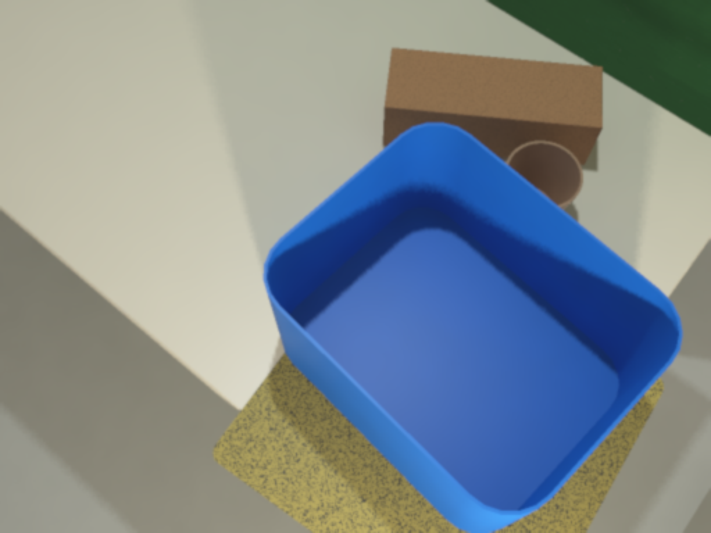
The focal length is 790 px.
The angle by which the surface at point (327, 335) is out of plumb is 90 degrees.
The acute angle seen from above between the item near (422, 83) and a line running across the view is 7 degrees.
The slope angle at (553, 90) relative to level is 0 degrees.
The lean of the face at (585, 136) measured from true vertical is 0 degrees.
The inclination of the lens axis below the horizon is 67 degrees.
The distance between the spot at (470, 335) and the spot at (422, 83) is 0.295 metres.
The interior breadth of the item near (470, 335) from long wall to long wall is 0.251 metres.
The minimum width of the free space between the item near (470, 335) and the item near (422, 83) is 0.079 metres.
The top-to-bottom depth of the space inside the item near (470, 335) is 0.177 metres.
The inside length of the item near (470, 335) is 0.321 metres.
